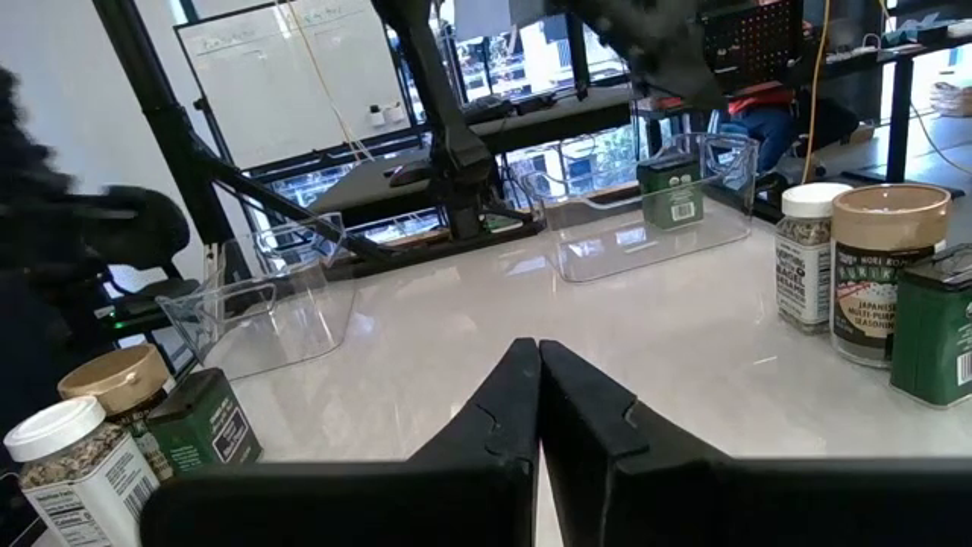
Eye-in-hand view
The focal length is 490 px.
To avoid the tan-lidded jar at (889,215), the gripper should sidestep left.
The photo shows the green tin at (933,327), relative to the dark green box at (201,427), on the right.
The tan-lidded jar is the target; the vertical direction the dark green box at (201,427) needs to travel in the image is up.
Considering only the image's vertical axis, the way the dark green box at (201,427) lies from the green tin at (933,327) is down.
